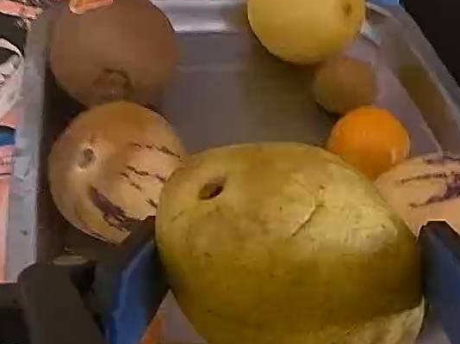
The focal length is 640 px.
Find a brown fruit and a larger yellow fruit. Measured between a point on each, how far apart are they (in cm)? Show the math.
Brown fruit: at (115, 46), depth ≈ 24.5 cm
Larger yellow fruit: at (288, 260), depth ≈ 11.5 cm
Difference in the image plane ≈ 8.3 cm
Depth difference = 24.5 − 11.5 = 13.0 cm
Distance = √(difference in the image plane² + depth difference²) = √(8.3² + 13.0²) = 15.4 cm
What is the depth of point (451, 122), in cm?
29.3
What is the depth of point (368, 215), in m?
0.12
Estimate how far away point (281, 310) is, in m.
0.12
